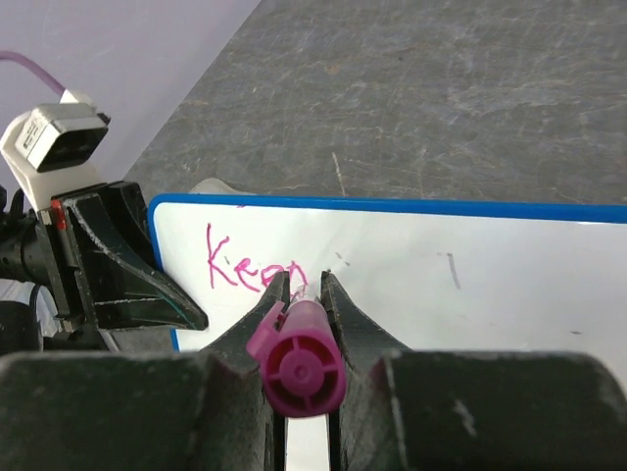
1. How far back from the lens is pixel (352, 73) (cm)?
46.8 cm.
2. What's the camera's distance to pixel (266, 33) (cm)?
59.9 cm.
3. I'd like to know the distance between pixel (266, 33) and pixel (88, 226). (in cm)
47.2 cm.
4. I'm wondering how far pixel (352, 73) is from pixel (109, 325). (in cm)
38.1 cm.
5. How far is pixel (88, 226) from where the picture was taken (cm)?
25.3 cm.
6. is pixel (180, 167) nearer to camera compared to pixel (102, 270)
Nope.
